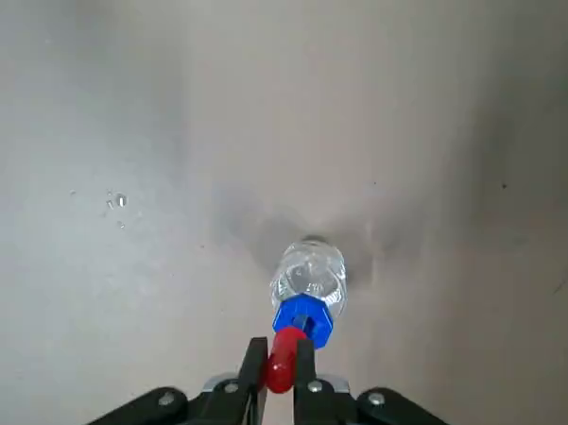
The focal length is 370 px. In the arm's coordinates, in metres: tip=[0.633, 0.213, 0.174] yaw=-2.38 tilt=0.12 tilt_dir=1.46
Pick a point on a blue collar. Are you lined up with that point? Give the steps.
Blue collar: pixel (304, 319)
Where the gripper would land: (299, 300)
Offset right in the image ≈ 0.004 m
Offset up in the image ≈ -0.011 m
Image right, in the arm's axes = (cos(yaw), sin(yaw)) = (cos(-2.38), sin(-2.38)) = (-0.724, -0.690)
Image up, in the arm's axes = (-sin(yaw), cos(yaw)) = (0.690, -0.724)
Move = offset right · image right + offset up · image up = 0.004 · (-0.724, -0.690) + (-0.011) · (0.690, -0.724) = (-0.010, 0.005) m
New position = tip + move = (0.633, 0.213) + (-0.010, 0.005) = (0.623, 0.218) m
Length of the move = √((-0.010)² + 0.005²) = 0.011 m
Lined up (within 0.02 m)? 0.011 < 0.02, so yes
